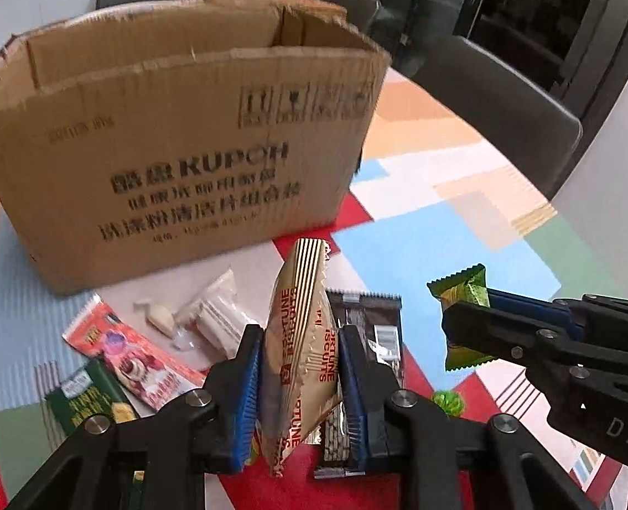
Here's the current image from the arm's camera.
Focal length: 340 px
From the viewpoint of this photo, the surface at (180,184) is 18 cm away.
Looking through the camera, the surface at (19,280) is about 19 cm away.
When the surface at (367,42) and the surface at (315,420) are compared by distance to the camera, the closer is the surface at (315,420).
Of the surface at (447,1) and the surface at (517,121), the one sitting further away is the surface at (447,1).
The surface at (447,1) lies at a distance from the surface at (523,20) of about 185 cm.
